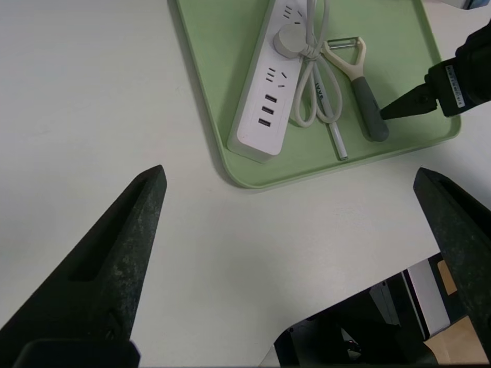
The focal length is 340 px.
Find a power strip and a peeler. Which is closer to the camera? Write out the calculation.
Power strip: at (256, 140), depth ≈ 32.3 cm
Peeler: at (376, 125), depth ≈ 40.8 cm
Comparison: 32.3 < 40.8
Answer: power strip
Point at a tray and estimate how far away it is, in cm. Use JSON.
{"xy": [221, 21], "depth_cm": 36.7}
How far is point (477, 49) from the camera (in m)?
0.301
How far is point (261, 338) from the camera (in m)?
0.322
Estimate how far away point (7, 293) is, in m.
0.250
